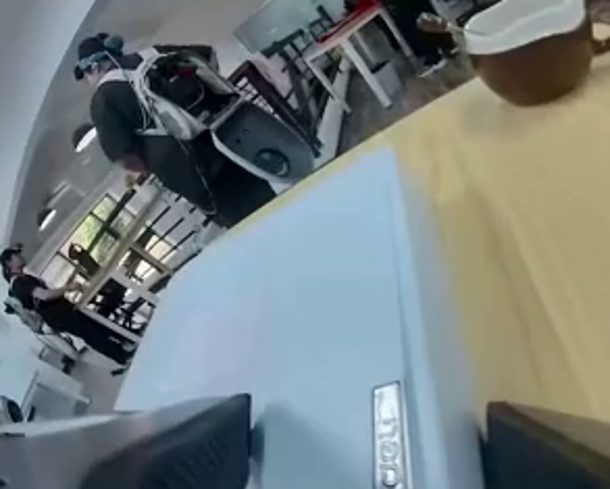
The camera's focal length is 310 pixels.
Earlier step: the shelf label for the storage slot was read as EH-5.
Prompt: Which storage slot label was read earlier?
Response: EH-5

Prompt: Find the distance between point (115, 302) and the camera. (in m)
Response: roughly 3.37 m

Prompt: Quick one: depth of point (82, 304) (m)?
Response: roughly 2.63 m

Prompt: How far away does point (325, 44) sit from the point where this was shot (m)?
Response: roughly 2.45 m

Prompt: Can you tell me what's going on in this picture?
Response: A tilted view shows a large pale, flat-sided object between dark gripper jaws near a light wooden surface with a brown cup-like vessel, while people in dark clothes, one wearing a bulky backpack rig, are in the room behind.

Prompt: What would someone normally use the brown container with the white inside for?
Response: It is normally used for holding or serving a drink or other liquid.

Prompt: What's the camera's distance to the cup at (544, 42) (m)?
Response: roughly 0.16 m

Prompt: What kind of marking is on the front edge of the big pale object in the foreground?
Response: It has a shiny silver label with raised lettering on it.

